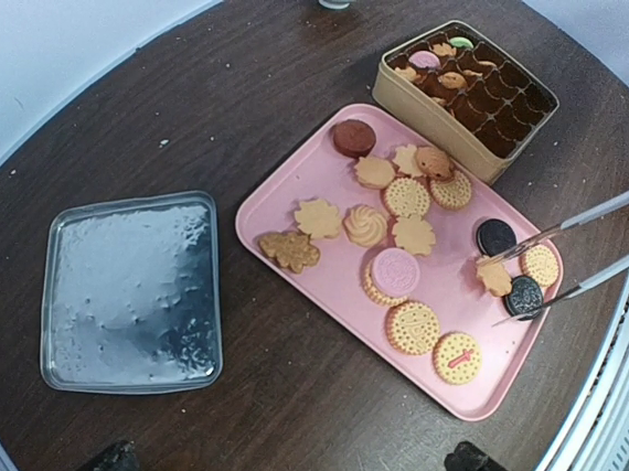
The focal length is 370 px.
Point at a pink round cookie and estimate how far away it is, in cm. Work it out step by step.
Position in the image: (395, 270)
Endpoints: (395, 248), (395, 297)
Apparent size = 297 - 248 = 49 px
True size ~ 4.4 cm
Distance = focal length * true size / apparent size = 370 * 4.4 / 49 = 33.2 cm
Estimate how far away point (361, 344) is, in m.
0.32
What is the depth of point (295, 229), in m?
0.35
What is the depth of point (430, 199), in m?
0.36
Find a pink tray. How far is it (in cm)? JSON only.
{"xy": [317, 171], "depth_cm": 36.7}
